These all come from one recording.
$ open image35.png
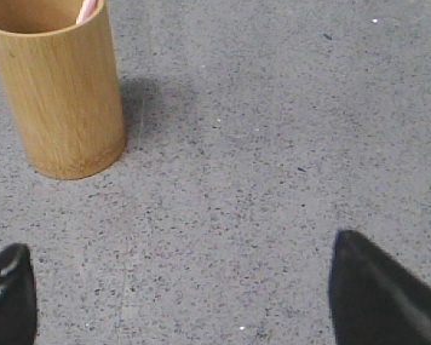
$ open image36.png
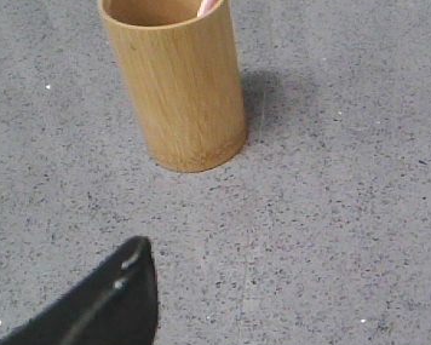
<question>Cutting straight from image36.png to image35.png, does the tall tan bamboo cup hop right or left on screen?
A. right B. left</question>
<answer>B.</answer>
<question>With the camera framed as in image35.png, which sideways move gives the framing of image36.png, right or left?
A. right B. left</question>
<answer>B.</answer>
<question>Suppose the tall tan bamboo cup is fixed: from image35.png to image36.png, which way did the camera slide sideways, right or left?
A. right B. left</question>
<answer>B.</answer>
